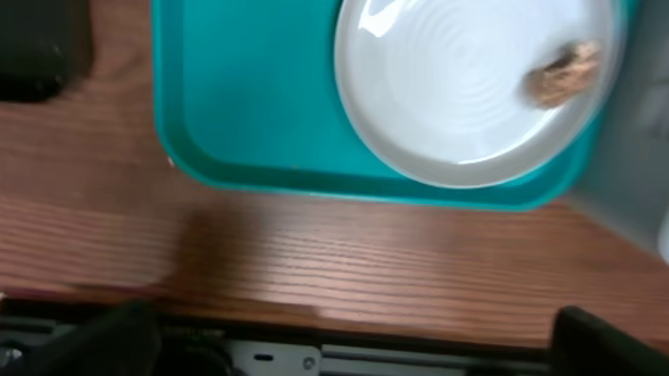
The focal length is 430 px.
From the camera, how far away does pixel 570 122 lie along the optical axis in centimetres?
29.2

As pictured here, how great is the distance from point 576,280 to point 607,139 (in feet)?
0.44

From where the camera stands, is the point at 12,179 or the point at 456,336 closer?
the point at 12,179

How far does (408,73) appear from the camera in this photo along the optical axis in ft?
0.94

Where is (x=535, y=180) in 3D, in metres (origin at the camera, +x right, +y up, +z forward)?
(0.153, 0.006, 0.320)

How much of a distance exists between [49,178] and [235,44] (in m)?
0.17

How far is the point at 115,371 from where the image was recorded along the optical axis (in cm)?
8.4

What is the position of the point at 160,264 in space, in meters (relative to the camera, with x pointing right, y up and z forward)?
(-0.134, -0.059, 0.341)

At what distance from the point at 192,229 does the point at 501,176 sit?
0.761ft

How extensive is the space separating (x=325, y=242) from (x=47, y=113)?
0.703 feet

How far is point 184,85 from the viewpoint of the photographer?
0.948 feet

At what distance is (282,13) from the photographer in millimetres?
273

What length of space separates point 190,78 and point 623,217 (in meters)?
0.30

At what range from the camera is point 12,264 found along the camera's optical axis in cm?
33.8

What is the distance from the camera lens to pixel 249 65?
285mm

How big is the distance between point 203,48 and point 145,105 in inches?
2.28

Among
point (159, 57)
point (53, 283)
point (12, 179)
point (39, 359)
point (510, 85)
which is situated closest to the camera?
point (39, 359)

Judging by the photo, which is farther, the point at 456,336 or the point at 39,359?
the point at 456,336

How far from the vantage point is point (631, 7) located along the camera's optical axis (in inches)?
10.50

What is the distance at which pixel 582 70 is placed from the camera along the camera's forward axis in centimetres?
27.0

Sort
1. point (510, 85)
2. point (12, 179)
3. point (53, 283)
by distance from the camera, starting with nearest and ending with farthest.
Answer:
point (510, 85) < point (12, 179) < point (53, 283)

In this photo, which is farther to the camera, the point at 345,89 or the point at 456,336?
the point at 456,336

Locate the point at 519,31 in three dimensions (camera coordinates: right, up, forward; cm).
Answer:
(12.4, 10.5, 27.7)
